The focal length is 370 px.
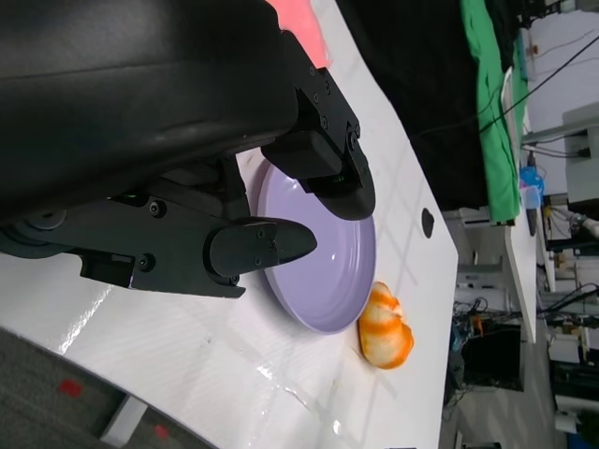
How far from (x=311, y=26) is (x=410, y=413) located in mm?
545

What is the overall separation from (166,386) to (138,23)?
24.1cm

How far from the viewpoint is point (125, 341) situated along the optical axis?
0.744 ft

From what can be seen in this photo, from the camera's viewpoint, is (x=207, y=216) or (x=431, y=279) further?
(x=431, y=279)

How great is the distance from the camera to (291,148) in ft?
0.41

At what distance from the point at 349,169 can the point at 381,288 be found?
352 mm

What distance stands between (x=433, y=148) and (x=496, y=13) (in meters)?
0.41

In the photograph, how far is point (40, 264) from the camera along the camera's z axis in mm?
195

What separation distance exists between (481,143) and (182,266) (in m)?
0.98

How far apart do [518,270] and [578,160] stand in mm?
582

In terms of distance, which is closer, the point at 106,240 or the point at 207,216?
the point at 106,240

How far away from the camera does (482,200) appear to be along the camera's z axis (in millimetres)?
1048

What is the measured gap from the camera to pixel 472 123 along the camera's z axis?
89.7 cm

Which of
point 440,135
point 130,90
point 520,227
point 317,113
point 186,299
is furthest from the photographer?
point 520,227

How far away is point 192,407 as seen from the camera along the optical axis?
0.853 feet

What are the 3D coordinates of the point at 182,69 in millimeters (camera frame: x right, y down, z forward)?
(-22, -28, 67)

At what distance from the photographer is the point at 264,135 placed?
0.08 meters

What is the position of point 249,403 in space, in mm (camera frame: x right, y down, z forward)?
(-46, 148, 304)

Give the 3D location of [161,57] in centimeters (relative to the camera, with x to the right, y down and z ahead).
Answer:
(-2.5, -2.9, 6.4)

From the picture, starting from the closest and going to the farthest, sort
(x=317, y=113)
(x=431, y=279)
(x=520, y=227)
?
(x=317, y=113) → (x=431, y=279) → (x=520, y=227)

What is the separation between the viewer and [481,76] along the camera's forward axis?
83.3 cm

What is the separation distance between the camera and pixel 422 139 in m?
0.97

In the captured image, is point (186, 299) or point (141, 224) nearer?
point (141, 224)
